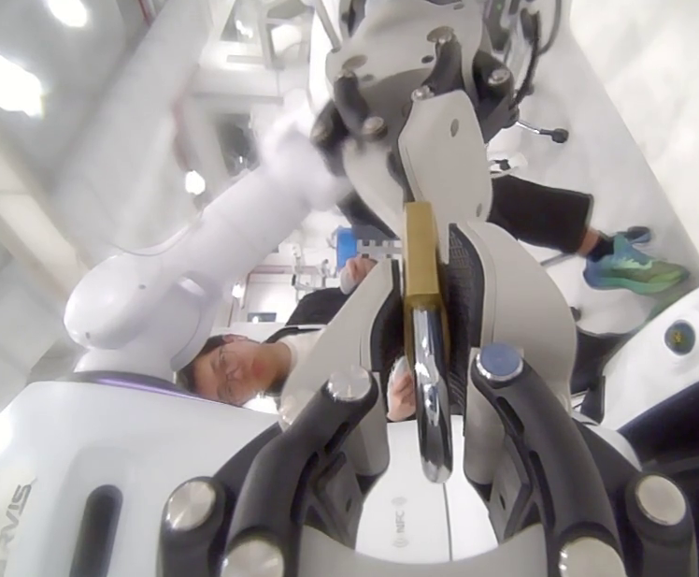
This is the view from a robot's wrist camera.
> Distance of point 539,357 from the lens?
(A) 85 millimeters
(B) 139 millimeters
A
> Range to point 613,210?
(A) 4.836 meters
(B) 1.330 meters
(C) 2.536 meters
B
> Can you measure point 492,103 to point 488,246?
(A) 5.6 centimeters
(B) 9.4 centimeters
B
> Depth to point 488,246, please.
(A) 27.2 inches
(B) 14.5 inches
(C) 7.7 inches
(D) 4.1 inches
D
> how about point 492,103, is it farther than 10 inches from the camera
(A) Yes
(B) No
B
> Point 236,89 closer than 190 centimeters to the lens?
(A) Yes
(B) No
B
